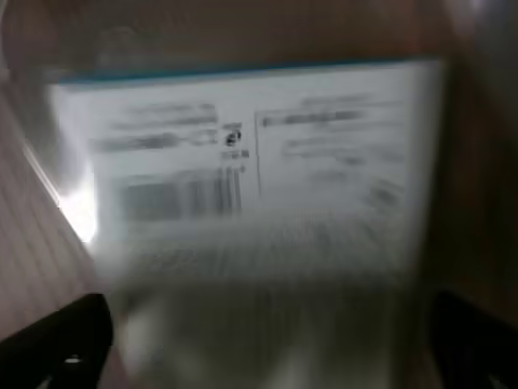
Say the move that gets the fingers lined up with the box at pixel x=257, y=172. Give it in centimeters. 0.3 cm left, 2.3 cm up
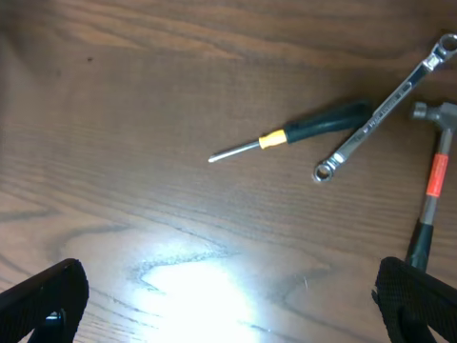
Say the move that gets the fingers lined up with the wrench at pixel x=386, y=105. Give it in centimeters. 13.7 cm right, 1.2 cm up
